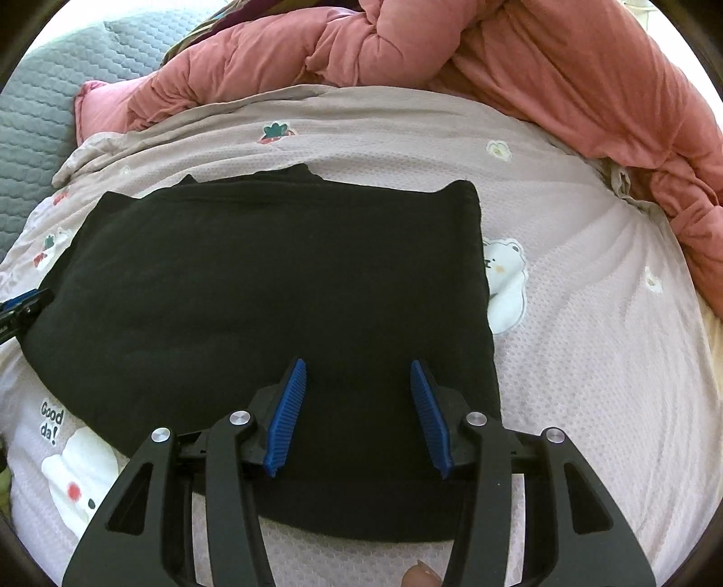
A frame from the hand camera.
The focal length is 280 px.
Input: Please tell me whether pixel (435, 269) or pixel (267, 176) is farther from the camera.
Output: pixel (267, 176)
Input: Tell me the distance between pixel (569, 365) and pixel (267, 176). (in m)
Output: 0.268
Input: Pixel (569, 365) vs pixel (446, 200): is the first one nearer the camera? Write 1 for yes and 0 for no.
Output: 1
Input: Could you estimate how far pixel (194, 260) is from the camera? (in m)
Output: 0.162
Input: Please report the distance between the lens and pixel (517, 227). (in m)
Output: 0.198
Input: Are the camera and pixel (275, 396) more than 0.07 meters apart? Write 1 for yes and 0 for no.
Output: 1
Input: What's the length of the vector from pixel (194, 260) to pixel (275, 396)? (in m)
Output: 0.126
